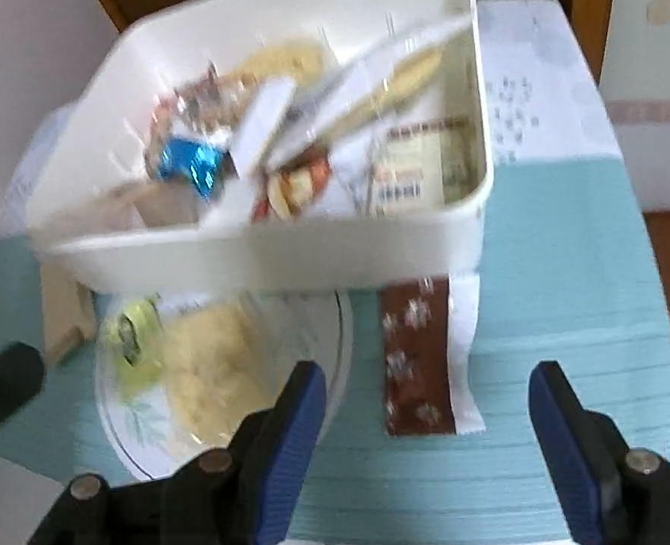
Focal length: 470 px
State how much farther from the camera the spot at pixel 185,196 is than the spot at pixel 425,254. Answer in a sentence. The spot at pixel 185,196 sits 9.2cm further back.
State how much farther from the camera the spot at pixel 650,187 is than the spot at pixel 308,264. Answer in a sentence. The spot at pixel 650,187 sits 55.9cm further back.
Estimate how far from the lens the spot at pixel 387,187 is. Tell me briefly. Roughly 28.1cm from the viewpoint.
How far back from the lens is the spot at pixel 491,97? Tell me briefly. Looks like 31.3cm.
